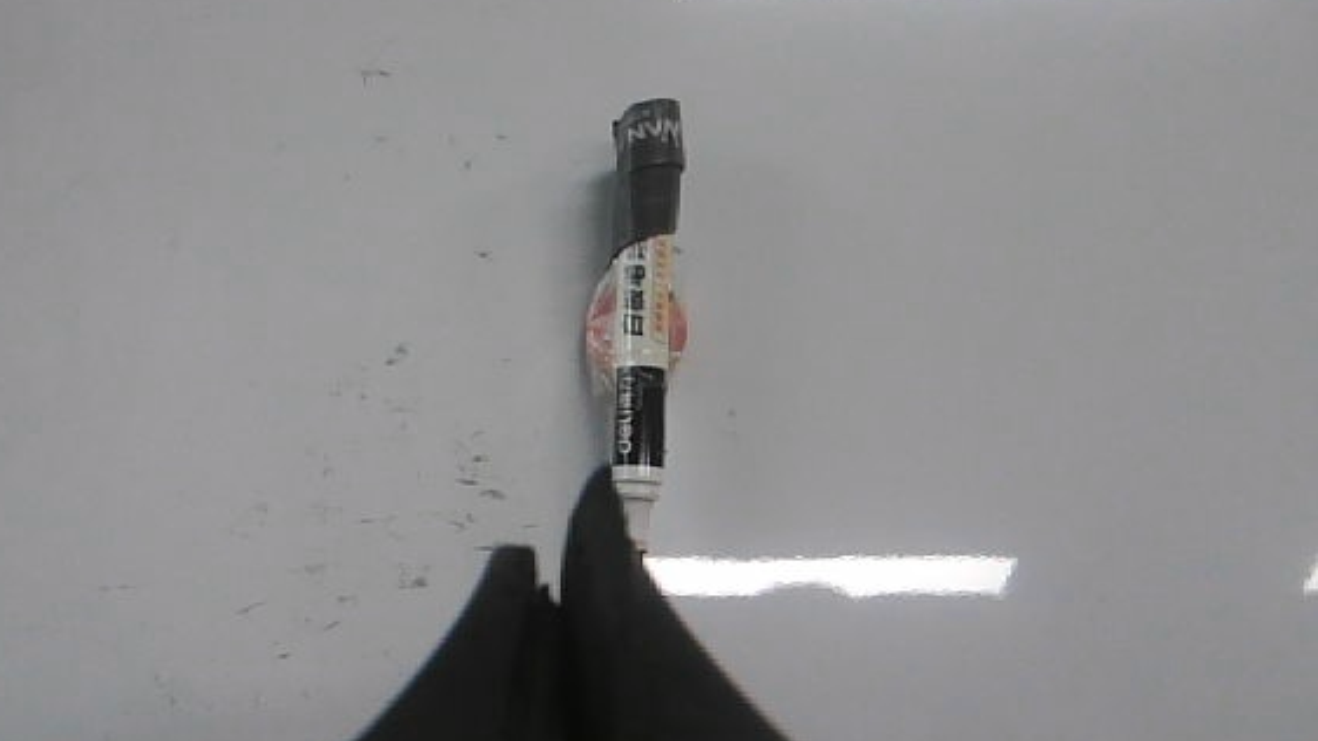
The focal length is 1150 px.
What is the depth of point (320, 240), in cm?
35.0
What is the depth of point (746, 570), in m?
0.329
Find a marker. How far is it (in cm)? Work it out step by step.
Position in the image: (639, 331)
Edges: (589, 324), (683, 324)
Size in pixels = 683 - 589 = 94 px
Real size ≈ 2.7 cm
Distance from the camera = focal length × real size / size in pixels = 1150 × 2.7 / 94 = 33.0 cm
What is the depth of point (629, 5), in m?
0.370
